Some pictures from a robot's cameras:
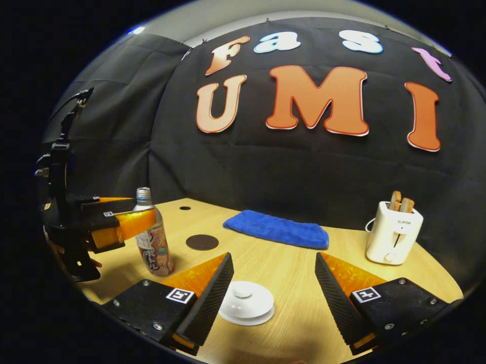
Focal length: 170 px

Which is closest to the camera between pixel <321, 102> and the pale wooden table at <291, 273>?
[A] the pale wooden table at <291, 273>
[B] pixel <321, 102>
[A] the pale wooden table at <291, 273>
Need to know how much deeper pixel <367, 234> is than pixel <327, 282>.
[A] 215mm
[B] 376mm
[B] 376mm
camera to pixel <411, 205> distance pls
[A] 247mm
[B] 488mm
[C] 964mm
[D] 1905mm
[A] 247mm
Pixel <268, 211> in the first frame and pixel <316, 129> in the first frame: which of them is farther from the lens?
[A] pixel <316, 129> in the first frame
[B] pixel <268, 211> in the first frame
[B] pixel <268, 211> in the first frame
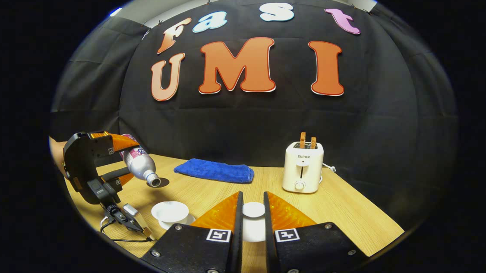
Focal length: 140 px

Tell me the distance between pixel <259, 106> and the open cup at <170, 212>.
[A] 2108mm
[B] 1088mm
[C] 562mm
[C] 562mm
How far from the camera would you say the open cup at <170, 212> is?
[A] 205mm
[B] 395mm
[A] 205mm
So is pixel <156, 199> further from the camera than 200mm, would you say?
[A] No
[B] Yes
[B] Yes
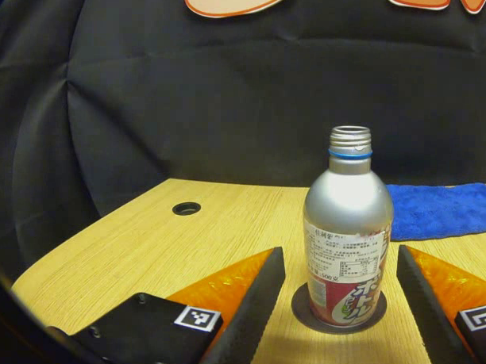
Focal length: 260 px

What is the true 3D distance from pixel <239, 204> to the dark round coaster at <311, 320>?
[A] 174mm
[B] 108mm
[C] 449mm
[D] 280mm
[D] 280mm
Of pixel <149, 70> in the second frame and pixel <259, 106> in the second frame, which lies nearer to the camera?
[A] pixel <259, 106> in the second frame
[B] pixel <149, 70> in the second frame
[A] pixel <259, 106> in the second frame
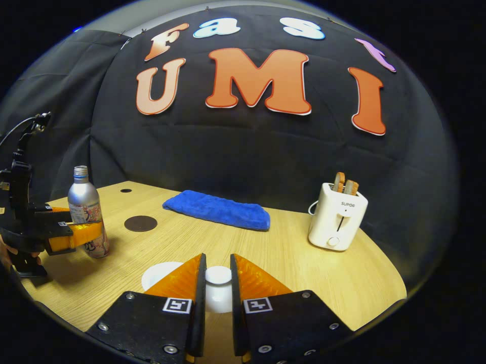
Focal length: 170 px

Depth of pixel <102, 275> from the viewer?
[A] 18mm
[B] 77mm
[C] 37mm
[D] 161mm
[D] 161mm
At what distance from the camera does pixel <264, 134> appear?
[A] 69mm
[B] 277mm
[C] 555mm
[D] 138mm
[C] 555mm
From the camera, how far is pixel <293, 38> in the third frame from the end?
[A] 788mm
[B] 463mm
[B] 463mm
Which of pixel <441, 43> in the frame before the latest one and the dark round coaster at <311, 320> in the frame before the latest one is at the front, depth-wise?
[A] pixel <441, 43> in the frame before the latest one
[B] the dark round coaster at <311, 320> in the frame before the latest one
[B] the dark round coaster at <311, 320> in the frame before the latest one
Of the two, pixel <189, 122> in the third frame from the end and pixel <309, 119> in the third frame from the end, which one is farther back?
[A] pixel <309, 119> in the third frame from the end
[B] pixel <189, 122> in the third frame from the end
[B] pixel <189, 122> in the third frame from the end
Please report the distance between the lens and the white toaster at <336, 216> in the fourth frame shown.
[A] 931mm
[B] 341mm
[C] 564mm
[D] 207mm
[B] 341mm
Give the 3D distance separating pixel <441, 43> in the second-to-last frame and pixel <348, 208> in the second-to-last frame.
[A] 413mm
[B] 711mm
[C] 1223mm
[A] 413mm
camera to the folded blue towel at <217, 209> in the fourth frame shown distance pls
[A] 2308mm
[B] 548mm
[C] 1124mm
[B] 548mm
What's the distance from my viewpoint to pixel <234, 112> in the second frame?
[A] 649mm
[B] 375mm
[A] 649mm
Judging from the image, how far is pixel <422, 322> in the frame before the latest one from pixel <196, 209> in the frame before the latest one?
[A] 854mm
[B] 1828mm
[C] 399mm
[C] 399mm
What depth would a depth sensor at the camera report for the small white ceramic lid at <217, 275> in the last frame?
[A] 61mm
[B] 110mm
[B] 110mm
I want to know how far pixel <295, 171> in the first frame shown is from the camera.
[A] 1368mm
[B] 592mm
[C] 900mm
[B] 592mm
